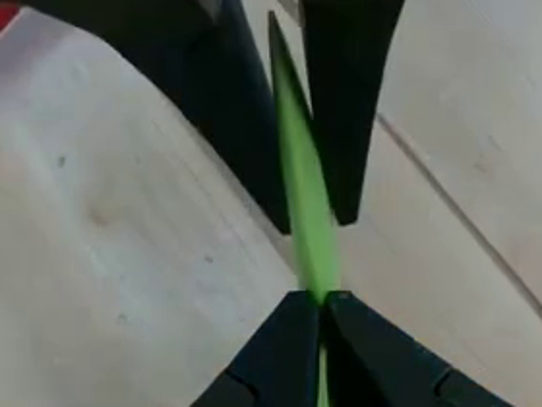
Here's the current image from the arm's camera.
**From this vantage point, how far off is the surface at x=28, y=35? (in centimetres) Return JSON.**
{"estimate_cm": 19.1}

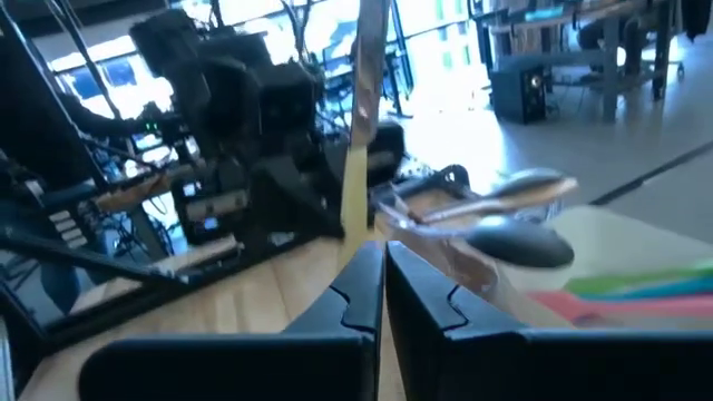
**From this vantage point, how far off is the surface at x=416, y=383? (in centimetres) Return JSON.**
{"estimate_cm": 7.6}

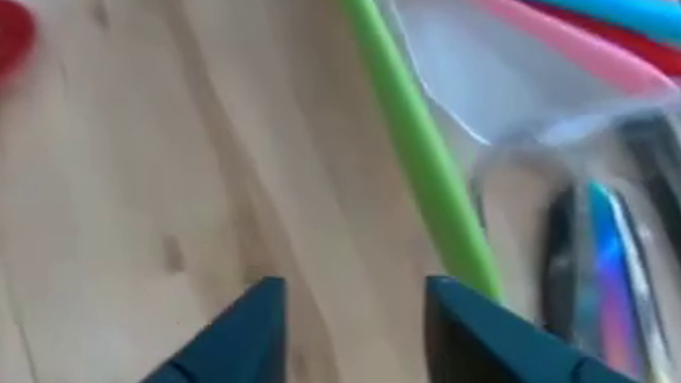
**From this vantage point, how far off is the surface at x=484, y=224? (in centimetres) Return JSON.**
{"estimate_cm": 37.8}

